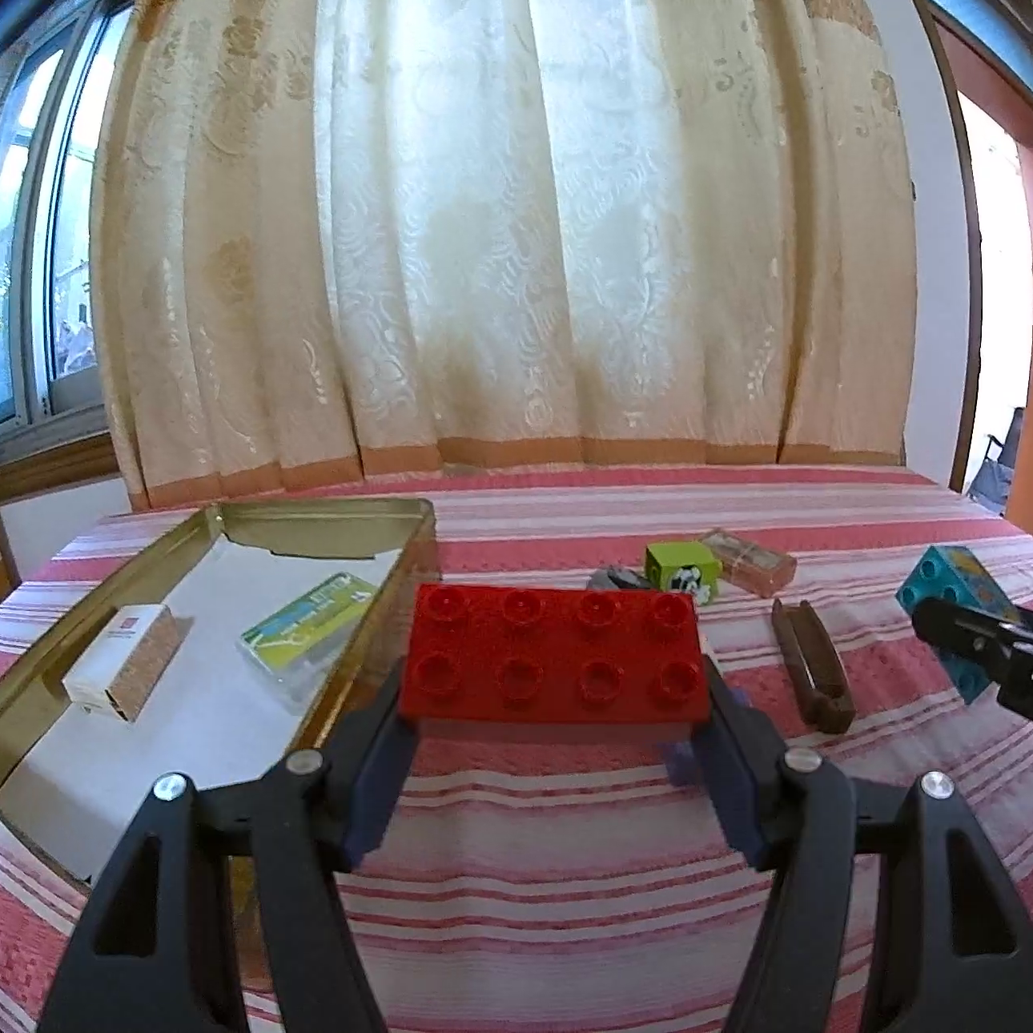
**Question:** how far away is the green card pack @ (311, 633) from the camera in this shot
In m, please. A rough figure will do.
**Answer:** around 0.21 metres

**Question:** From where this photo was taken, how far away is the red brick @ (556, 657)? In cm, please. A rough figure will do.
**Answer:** around 9 centimetres

